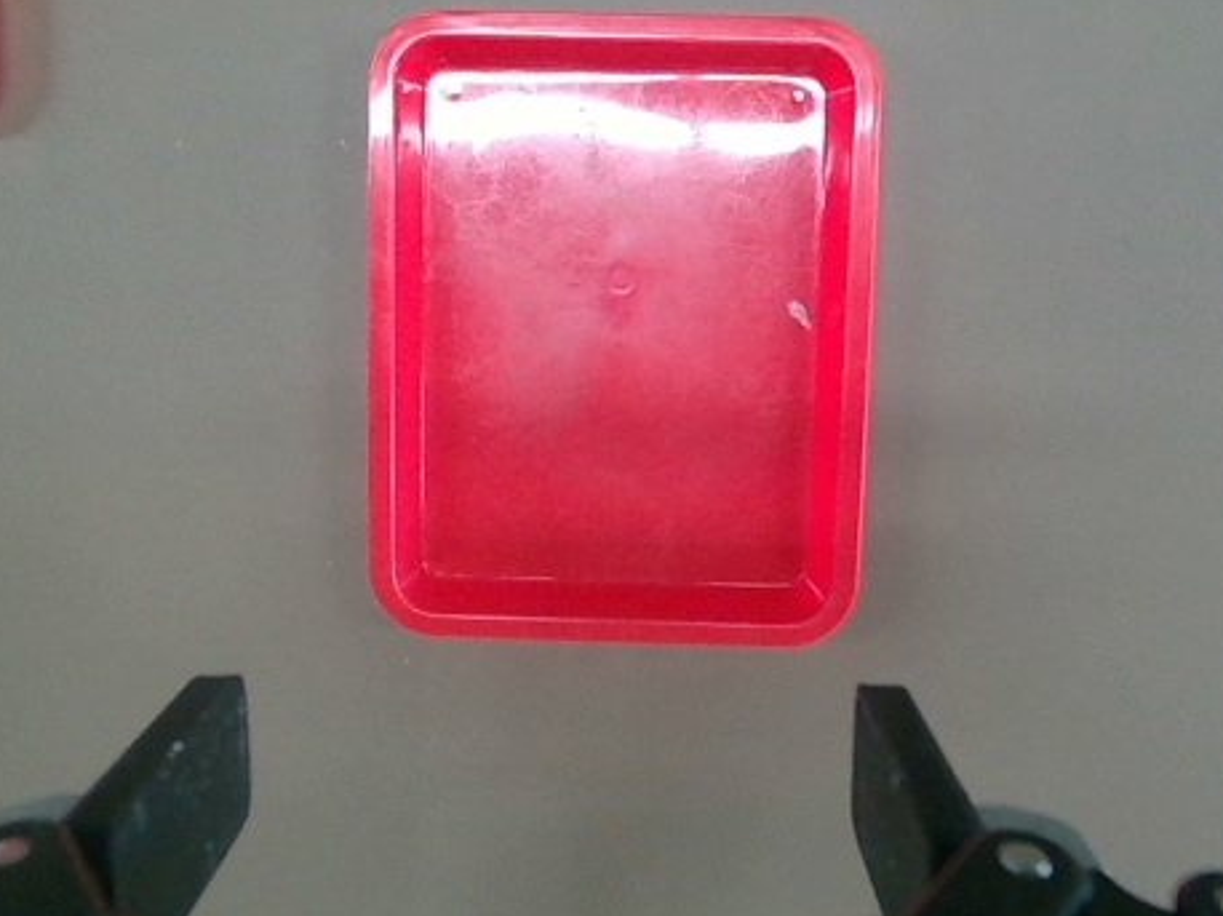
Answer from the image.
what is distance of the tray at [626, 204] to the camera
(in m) Somewhere near 0.567 m.
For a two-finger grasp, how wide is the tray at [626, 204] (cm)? That'd be about 26.4 cm.
